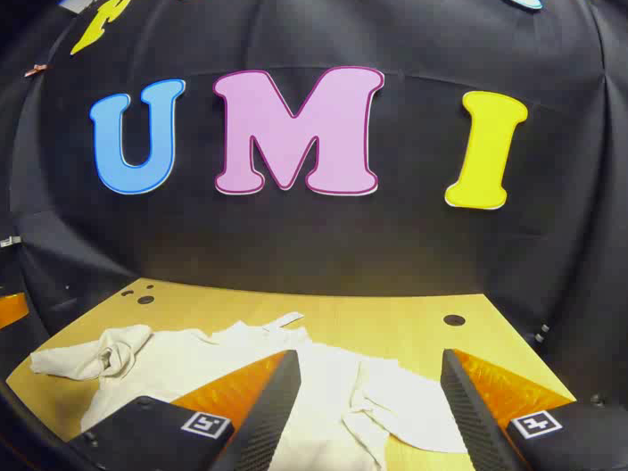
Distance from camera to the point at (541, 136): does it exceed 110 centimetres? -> no
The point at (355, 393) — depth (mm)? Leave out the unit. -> 405
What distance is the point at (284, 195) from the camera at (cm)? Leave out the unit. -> 64.8
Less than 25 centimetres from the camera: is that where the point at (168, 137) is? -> no
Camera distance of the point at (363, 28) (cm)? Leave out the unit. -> 44.6
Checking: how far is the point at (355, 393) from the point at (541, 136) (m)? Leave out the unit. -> 0.756
